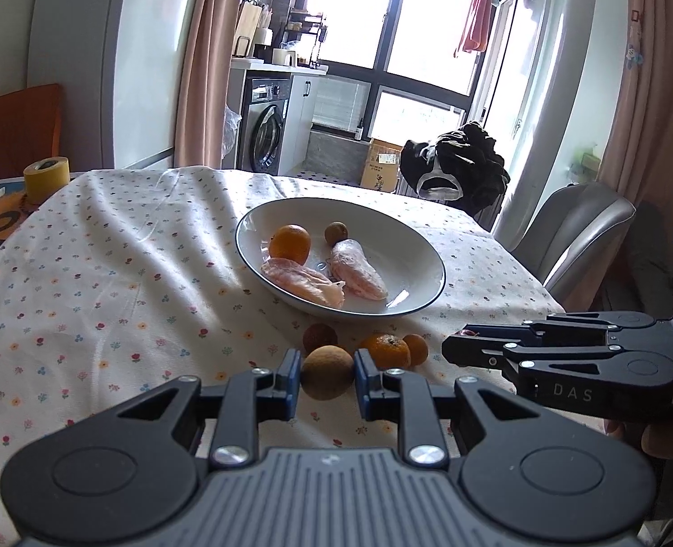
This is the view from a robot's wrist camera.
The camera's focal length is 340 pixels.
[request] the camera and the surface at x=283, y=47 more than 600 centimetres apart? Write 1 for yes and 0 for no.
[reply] 0
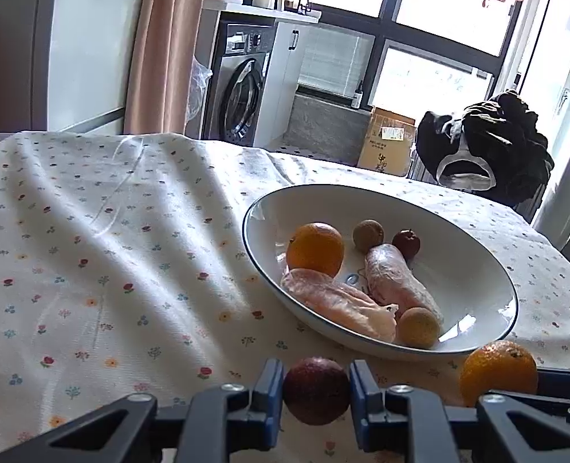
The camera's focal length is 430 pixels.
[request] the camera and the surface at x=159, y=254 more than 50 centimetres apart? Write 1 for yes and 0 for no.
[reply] 0
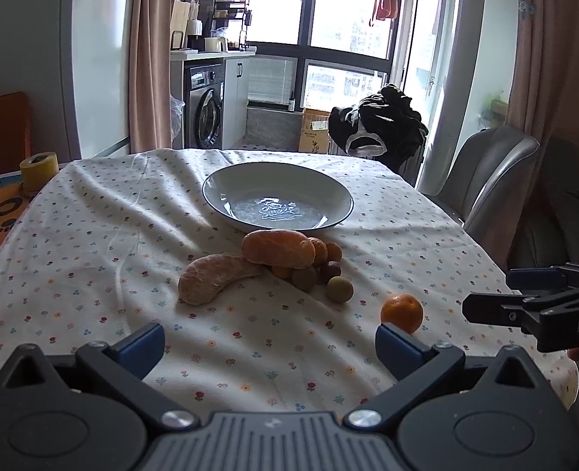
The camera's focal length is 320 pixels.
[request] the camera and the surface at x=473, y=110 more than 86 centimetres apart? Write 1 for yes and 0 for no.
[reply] 1
